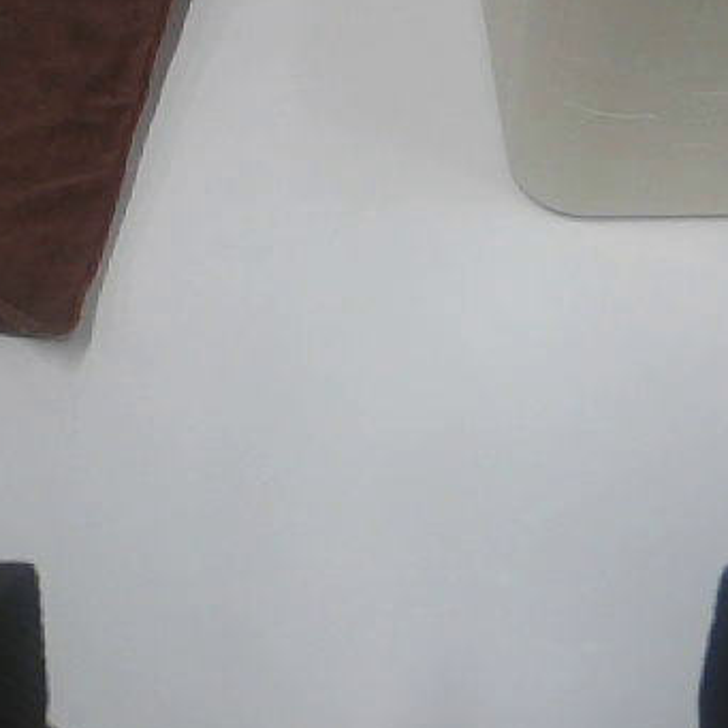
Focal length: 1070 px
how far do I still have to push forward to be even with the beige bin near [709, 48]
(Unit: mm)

Something like 273 mm.

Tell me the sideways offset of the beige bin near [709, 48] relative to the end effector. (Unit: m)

Something like 0.12 m right.

